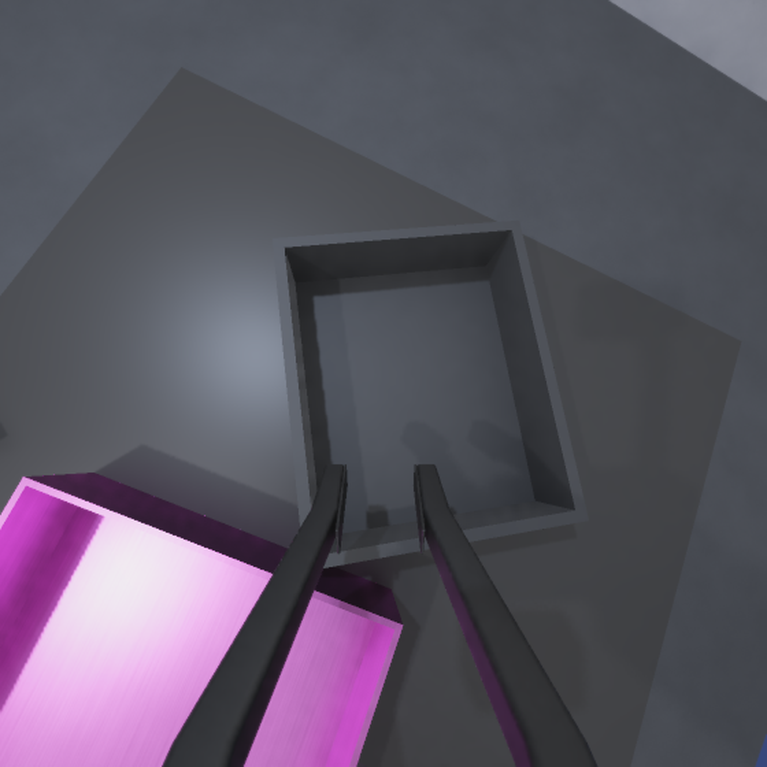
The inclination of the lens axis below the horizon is 78°.
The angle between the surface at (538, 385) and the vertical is 0°.
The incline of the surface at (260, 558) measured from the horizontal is 90°.
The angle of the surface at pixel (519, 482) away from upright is 90°.
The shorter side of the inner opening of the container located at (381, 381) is 127mm.
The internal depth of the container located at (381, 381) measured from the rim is 40mm.
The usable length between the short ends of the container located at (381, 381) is 154mm.
